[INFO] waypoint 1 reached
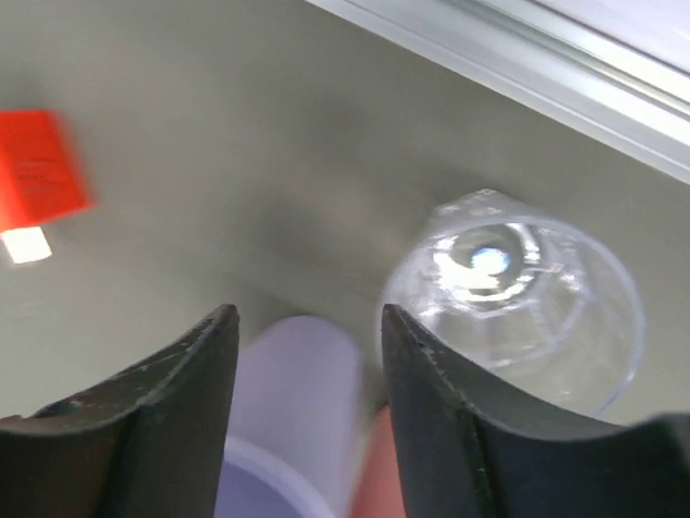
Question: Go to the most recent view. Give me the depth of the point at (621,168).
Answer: Somewhere near 0.232m.

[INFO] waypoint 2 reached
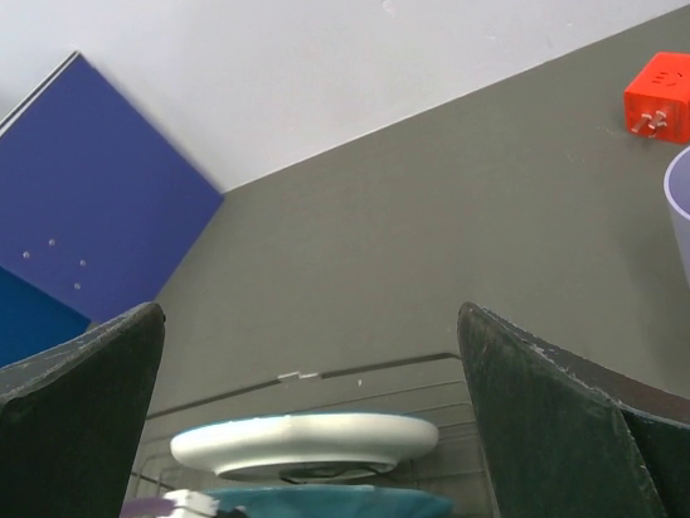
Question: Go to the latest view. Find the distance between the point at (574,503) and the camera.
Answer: Around 0.086m.

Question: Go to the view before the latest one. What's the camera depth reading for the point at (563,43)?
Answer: Approximately 0.221m.

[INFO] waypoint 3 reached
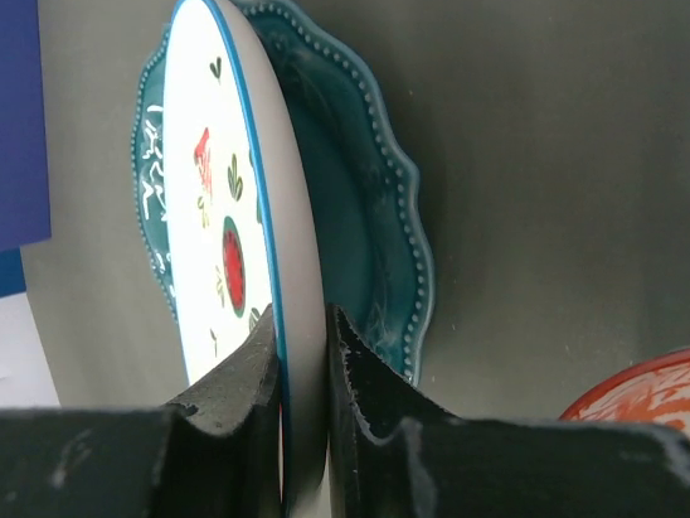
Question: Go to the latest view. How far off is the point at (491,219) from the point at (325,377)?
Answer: Straight line: 0.089m.

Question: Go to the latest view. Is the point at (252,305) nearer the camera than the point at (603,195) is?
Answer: nope

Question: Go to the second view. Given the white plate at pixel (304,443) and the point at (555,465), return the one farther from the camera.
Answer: The white plate at pixel (304,443) is further away.

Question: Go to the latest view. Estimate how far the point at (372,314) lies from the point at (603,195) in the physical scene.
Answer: Somewhere around 0.080m.

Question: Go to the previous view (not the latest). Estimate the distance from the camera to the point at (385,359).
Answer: Approximately 0.524m.

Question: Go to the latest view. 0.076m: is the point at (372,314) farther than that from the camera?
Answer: yep

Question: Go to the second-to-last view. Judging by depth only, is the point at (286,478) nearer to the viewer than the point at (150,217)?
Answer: yep

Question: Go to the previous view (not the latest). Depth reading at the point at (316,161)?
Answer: Its depth is about 0.783m.

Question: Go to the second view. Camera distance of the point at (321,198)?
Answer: I'd say 0.726m.

